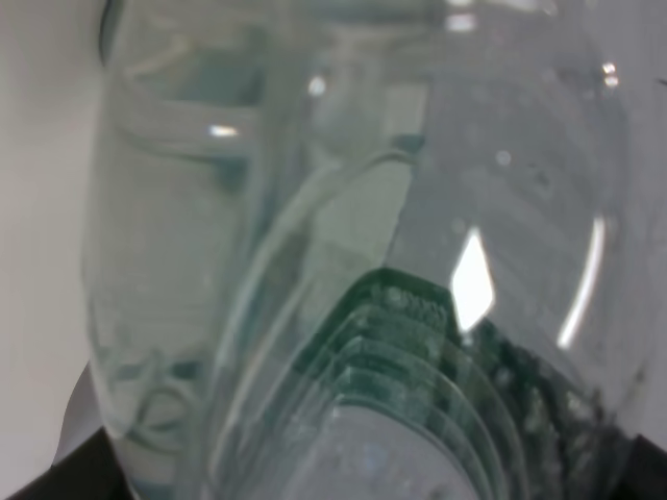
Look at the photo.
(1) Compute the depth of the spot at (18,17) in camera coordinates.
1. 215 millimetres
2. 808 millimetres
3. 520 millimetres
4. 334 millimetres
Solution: 1. 215 millimetres
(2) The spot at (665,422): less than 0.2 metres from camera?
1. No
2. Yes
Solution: 1. No
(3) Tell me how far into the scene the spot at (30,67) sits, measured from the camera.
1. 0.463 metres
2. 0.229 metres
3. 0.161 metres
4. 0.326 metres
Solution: 2. 0.229 metres
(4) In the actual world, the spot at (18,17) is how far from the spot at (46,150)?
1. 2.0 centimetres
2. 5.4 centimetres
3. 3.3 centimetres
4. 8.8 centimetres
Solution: 2. 5.4 centimetres
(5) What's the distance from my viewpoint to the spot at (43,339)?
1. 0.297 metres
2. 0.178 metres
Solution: 1. 0.297 metres
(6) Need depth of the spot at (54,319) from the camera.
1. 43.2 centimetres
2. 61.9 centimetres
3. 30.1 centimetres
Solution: 3. 30.1 centimetres
